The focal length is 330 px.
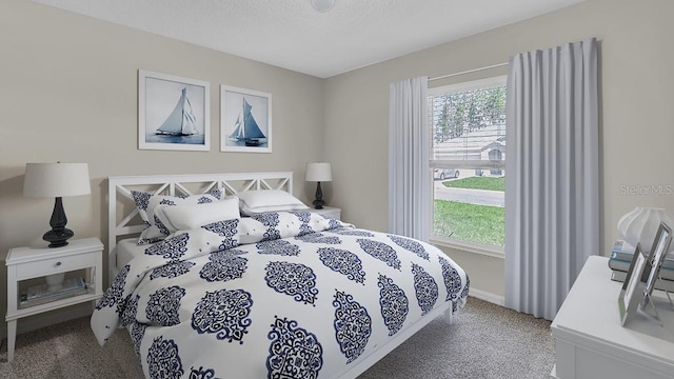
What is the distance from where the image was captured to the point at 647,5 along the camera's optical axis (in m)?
2.19

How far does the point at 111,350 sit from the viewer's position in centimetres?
224

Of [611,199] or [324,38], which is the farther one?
[324,38]

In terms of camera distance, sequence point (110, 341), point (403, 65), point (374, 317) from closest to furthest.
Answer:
point (374, 317)
point (110, 341)
point (403, 65)

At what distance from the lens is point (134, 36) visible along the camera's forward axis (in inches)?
116

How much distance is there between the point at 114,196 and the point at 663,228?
11.4 ft

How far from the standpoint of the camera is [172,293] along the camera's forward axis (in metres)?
1.58

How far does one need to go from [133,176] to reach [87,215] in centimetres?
47

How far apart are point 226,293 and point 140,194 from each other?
1.86 metres

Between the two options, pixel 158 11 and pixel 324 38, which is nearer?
pixel 158 11

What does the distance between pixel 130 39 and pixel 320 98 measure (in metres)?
2.26

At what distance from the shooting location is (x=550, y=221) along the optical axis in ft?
8.45

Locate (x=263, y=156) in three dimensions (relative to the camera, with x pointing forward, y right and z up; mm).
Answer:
(3941, -872, 395)

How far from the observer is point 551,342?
2.31 meters

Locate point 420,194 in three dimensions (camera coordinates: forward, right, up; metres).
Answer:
(3.43, 0.87, -0.05)

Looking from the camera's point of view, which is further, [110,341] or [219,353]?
[110,341]

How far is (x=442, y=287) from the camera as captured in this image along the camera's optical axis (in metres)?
2.22

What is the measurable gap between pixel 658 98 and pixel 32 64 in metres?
4.42

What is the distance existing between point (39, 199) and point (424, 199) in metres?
3.33

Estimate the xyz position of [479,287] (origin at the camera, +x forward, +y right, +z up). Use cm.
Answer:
(315, 136, -94)

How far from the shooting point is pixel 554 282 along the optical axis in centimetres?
256

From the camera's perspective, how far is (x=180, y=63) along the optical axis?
3.23 metres

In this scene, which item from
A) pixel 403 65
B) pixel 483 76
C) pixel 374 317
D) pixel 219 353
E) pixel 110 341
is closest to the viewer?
pixel 219 353
